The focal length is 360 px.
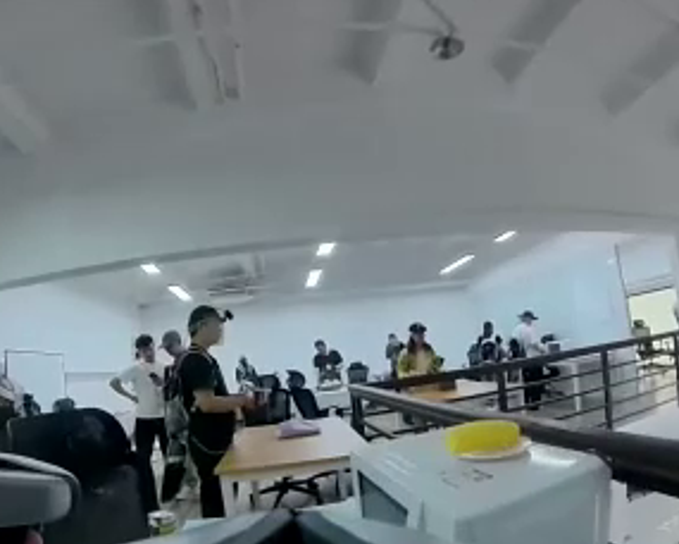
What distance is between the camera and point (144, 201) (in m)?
2.445

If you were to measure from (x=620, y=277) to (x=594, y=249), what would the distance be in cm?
63.6

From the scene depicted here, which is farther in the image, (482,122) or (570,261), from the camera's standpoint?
(570,261)

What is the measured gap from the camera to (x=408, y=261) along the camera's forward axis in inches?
213.62

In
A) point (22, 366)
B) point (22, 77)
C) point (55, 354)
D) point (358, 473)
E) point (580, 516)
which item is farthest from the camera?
point (55, 354)

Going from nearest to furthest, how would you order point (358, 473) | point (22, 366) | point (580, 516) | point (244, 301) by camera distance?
point (580, 516)
point (358, 473)
point (22, 366)
point (244, 301)

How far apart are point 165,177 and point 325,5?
168.5 centimetres

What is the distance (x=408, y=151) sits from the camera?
9.582 feet

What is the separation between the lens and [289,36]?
8.166 ft

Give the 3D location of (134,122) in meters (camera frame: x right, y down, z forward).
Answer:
(-1.607, -1.248, 2.574)

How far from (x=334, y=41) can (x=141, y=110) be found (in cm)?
161.9

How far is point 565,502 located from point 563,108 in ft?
14.003

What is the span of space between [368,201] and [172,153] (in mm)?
1535

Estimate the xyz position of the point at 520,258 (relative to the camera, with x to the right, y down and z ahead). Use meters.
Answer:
(2.958, -0.265, 5.676)

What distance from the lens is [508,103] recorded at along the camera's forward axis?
3.300m

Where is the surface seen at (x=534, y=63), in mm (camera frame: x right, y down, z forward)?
(1850, -1999, 3071)

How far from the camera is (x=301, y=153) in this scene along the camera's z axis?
2.737 metres

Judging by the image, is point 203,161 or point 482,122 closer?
point 203,161

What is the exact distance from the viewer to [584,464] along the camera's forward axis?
0.439 meters

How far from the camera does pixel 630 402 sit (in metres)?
3.410

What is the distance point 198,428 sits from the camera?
75.24 inches

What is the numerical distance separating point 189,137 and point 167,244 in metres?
0.885

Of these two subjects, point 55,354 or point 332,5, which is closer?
point 332,5
